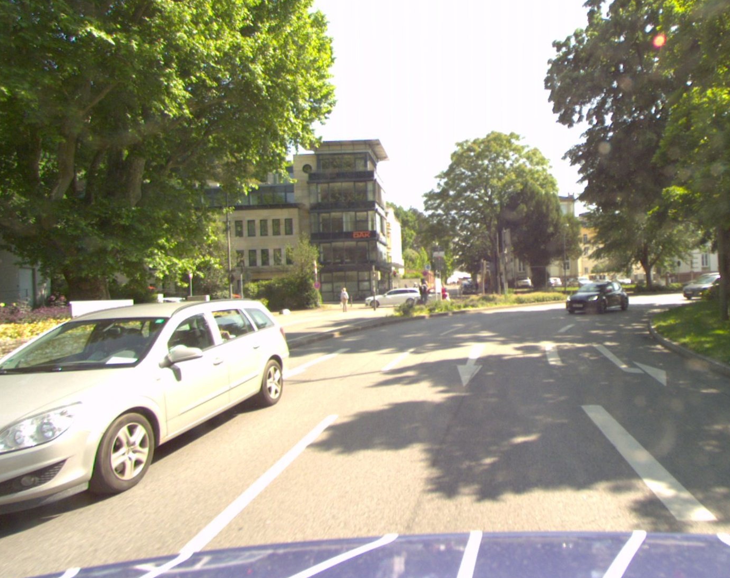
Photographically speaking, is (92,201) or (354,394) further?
(92,201)

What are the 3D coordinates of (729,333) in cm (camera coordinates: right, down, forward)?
(874, 108, 994)

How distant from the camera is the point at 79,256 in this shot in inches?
1006

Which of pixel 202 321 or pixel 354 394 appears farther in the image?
pixel 354 394

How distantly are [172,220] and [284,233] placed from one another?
26.8 meters

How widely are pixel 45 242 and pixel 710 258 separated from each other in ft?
217

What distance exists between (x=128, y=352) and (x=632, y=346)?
406 inches

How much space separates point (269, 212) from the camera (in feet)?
190

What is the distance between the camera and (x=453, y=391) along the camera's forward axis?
7.40 m

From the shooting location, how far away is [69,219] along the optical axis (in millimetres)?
25757

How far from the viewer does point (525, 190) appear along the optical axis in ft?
169

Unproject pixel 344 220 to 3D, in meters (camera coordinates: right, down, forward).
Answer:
(-1.72, -8.28, 60.77)

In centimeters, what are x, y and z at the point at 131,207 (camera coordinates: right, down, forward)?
(-1072, -392, 2672)

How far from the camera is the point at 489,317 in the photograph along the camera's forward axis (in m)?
21.4

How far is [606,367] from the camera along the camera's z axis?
8429 millimetres

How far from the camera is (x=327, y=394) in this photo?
317 inches

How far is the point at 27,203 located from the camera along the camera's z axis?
2791cm

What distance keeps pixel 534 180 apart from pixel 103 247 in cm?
4563

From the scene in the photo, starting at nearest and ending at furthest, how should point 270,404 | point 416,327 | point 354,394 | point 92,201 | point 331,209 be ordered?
point 270,404
point 354,394
point 416,327
point 92,201
point 331,209

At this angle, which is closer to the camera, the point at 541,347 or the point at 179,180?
the point at 541,347

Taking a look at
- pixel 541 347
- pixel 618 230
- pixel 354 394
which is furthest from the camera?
pixel 618 230

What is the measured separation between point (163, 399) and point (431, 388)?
406 centimetres

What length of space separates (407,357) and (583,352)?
4068 millimetres
